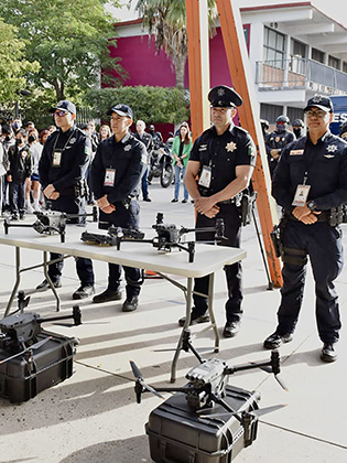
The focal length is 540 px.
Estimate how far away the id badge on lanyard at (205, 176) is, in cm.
459.8
